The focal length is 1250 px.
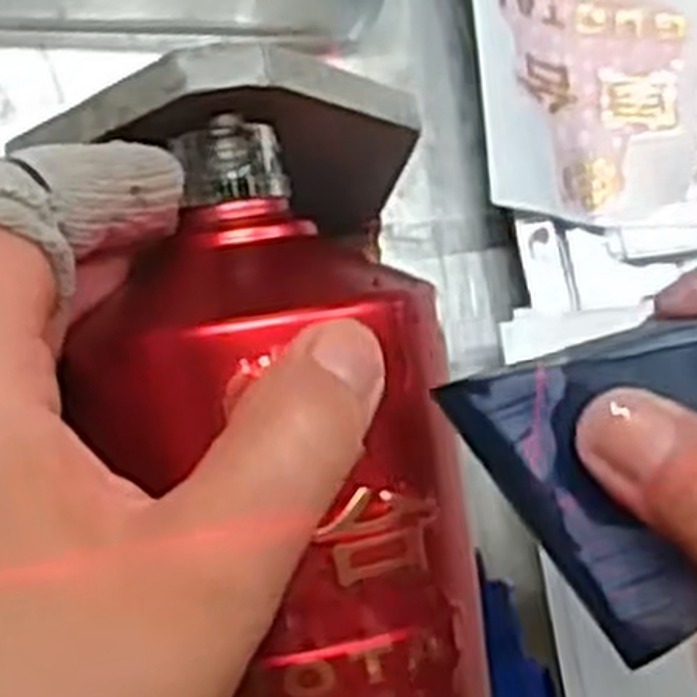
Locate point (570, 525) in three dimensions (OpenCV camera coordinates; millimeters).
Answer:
(44, 35, 246)

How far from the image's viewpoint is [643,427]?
224 millimetres

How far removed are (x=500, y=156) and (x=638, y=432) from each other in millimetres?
168

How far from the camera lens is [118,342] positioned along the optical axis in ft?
0.825

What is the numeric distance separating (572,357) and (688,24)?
218mm

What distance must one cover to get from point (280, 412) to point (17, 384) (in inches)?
1.78

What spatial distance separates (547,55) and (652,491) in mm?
209

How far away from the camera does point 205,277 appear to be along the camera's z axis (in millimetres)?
264

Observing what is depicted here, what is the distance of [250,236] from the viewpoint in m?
0.264

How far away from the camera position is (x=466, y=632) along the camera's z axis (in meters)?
0.273

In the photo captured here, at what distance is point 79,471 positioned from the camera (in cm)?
21.3

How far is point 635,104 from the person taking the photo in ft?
1.322

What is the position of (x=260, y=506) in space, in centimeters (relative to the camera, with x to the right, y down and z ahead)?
(-1.5, 2.6, 20.7)

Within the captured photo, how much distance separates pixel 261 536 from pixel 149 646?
2.5 cm

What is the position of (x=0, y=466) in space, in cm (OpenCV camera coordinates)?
(-5.8, 2.0, 20.5)

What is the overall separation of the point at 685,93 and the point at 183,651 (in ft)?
0.909

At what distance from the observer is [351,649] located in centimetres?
23.9

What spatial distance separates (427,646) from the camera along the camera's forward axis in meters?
0.248
